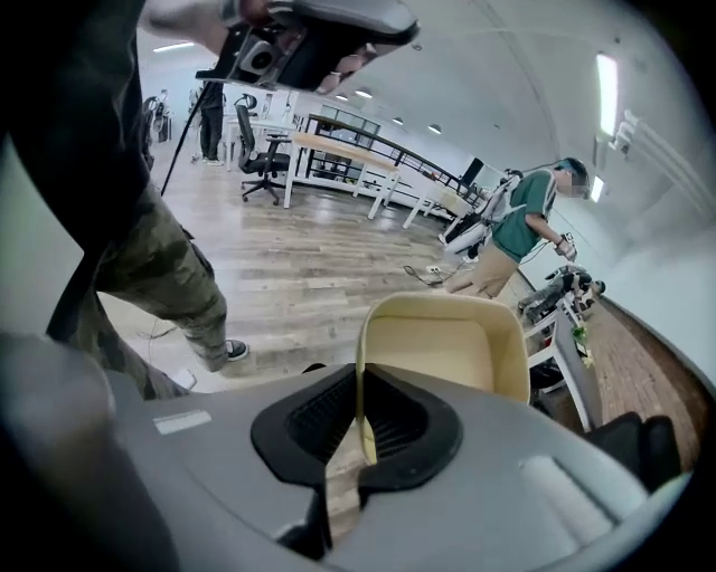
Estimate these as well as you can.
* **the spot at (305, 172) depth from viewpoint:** 2.237 m
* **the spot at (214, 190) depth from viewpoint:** 1.490 m
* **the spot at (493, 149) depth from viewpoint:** 3.489 m
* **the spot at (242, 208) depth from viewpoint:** 1.452 m
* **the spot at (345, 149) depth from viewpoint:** 1.466 m
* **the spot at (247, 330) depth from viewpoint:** 0.828 m
